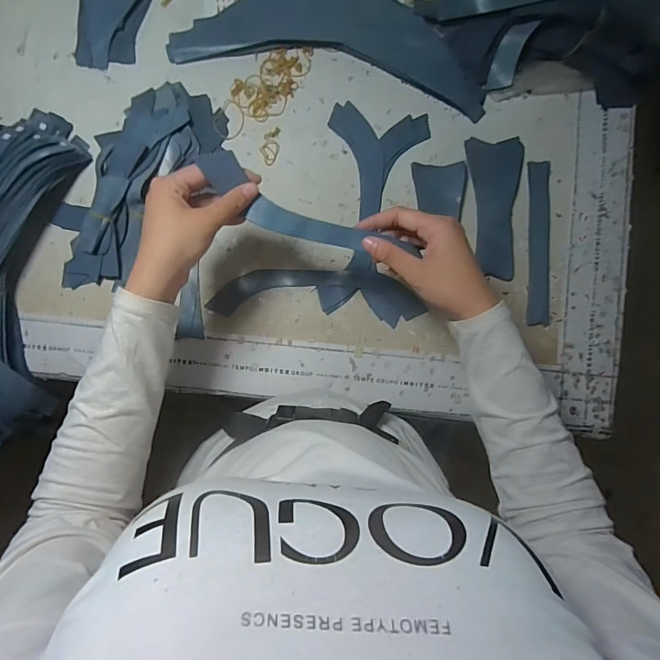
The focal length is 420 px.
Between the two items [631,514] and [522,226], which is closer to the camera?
[522,226]

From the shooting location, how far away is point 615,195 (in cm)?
51.6

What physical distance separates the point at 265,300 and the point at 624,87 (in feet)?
1.593

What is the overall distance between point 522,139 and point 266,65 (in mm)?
319

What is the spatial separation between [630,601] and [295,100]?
0.545 m

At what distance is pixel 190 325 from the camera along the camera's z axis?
472 millimetres

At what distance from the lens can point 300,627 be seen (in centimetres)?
16.3

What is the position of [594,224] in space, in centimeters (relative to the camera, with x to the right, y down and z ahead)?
(31.2, -12.6, 51.5)

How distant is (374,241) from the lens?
1.203ft

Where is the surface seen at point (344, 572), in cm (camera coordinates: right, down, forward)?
(0.5, 10.4, 18.3)

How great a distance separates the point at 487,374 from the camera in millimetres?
353

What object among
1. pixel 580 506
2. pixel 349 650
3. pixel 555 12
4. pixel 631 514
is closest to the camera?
pixel 349 650

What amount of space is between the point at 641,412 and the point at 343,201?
1.415 metres

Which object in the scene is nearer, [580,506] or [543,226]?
[580,506]

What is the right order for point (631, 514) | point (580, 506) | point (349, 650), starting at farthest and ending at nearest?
1. point (631, 514)
2. point (580, 506)
3. point (349, 650)

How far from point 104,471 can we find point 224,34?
0.495m

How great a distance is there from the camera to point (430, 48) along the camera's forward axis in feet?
1.628

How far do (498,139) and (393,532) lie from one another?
48.0cm

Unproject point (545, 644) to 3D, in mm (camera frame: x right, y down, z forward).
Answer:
(85, 125, 174)

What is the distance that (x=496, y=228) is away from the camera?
508 millimetres

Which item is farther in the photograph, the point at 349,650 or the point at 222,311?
the point at 222,311

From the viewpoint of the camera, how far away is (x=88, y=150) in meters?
0.473

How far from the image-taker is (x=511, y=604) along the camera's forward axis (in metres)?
0.181
